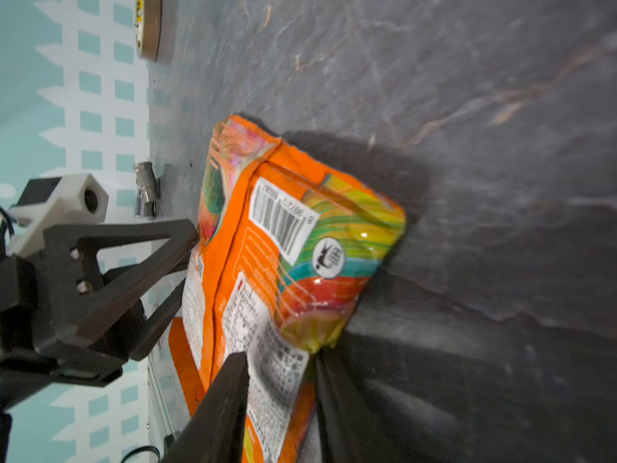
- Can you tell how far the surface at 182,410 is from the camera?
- The camera is 28.7 centimeters from the surface at 182,410.
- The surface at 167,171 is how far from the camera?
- Approximately 31.2 centimeters.
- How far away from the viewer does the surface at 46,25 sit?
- Estimated at 35.2 centimeters.
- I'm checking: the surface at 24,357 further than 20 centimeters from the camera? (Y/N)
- N
